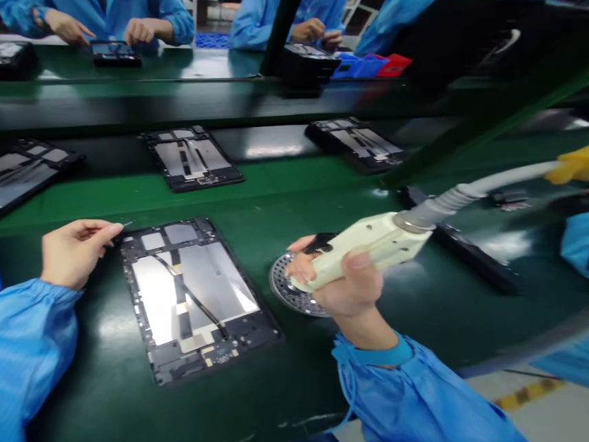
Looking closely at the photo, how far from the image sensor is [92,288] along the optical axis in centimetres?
20.8

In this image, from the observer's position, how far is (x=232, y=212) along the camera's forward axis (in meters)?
0.380

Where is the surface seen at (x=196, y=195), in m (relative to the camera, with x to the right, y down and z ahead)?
(-0.175, -0.065, 0.373)

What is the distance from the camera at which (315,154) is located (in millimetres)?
567

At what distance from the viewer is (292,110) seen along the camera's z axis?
34.71 inches

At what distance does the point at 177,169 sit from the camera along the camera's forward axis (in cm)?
38.5

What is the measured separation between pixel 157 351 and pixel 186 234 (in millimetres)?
193

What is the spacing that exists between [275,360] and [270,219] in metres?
0.260

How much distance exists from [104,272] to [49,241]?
0.089m

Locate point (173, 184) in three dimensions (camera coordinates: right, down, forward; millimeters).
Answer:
(-219, -93, 363)

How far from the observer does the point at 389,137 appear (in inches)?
51.38

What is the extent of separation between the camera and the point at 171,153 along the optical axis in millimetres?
406

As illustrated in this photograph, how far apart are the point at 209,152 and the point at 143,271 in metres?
0.363

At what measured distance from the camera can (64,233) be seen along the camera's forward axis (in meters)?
0.173

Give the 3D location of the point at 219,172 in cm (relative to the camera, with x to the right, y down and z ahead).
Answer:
(-14.4, -13.0, 41.8)

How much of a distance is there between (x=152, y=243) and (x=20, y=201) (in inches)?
10.20

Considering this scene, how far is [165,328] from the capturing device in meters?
0.219
